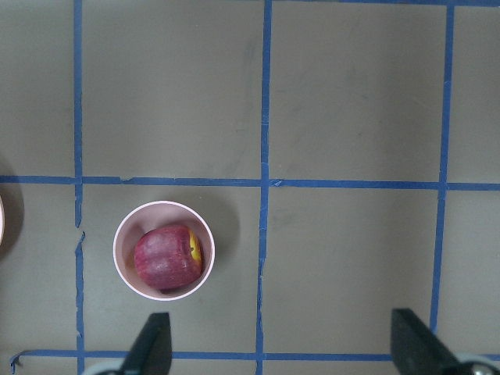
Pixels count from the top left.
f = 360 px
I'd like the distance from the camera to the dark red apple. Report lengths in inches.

roughly 16.3 inches

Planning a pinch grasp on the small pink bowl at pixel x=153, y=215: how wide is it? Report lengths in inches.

roughly 4.7 inches

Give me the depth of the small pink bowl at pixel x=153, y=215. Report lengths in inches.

roughly 18.4 inches

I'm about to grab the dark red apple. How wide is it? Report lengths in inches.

roughly 3.0 inches

